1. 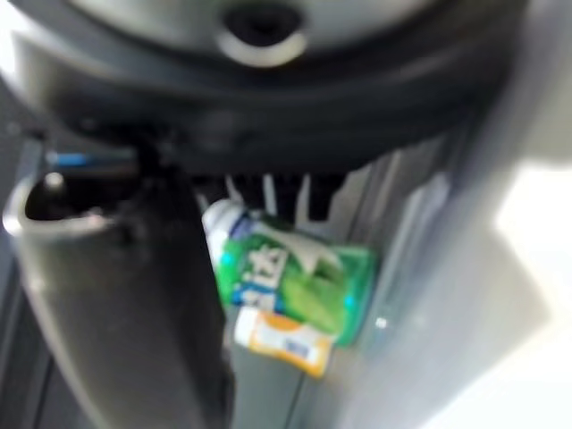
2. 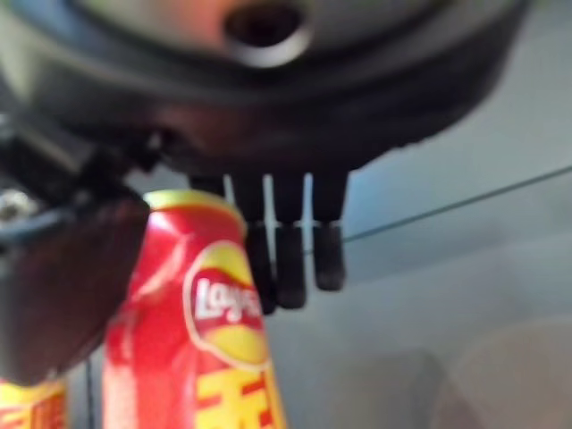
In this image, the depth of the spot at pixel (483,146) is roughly 22.0 cm.
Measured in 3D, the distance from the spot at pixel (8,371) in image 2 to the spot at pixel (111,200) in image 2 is 6.7 cm.
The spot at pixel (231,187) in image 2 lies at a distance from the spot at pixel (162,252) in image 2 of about 4.8 cm.
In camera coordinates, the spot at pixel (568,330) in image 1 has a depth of 3.6 cm.
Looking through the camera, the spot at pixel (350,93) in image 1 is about 4.8 cm away.
